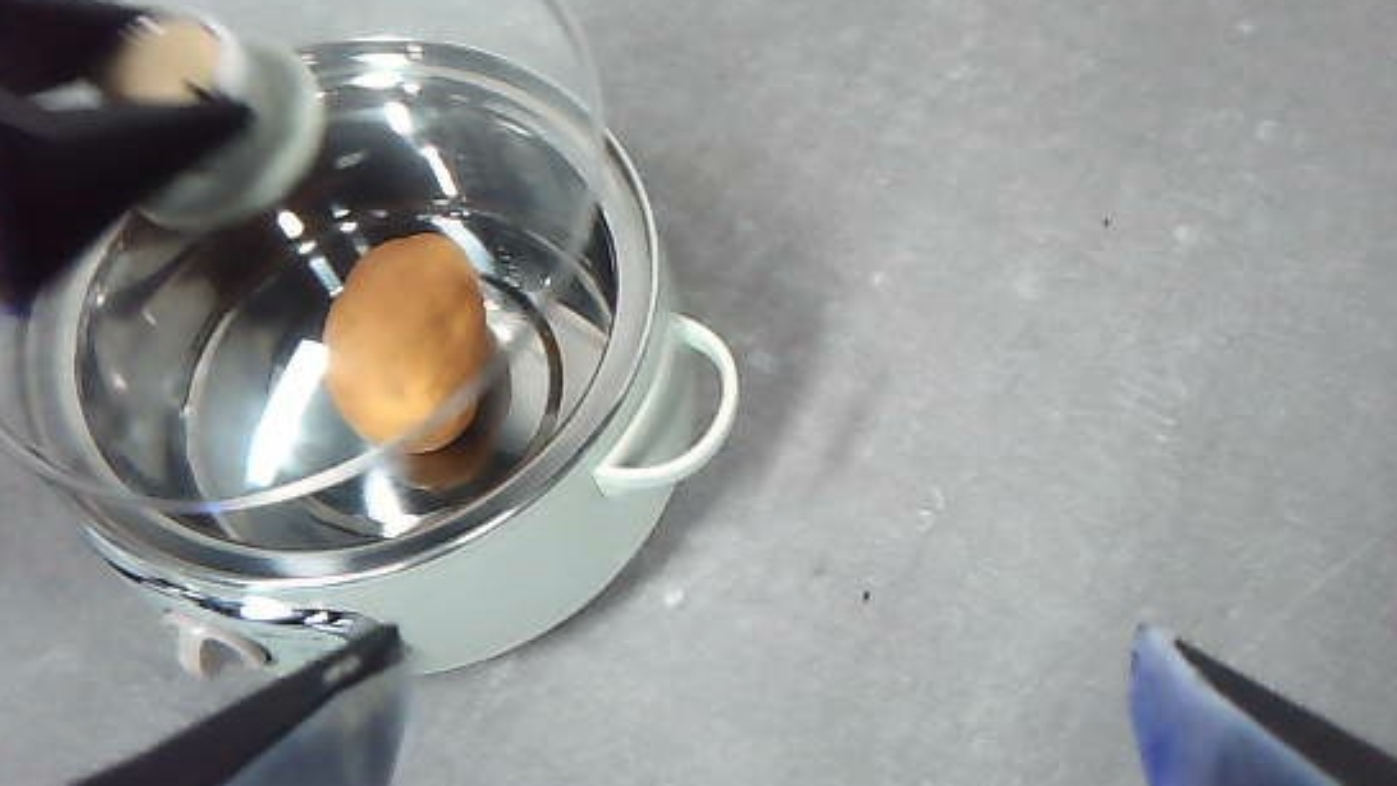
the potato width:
6.4 centimeters
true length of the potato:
9.0 centimeters
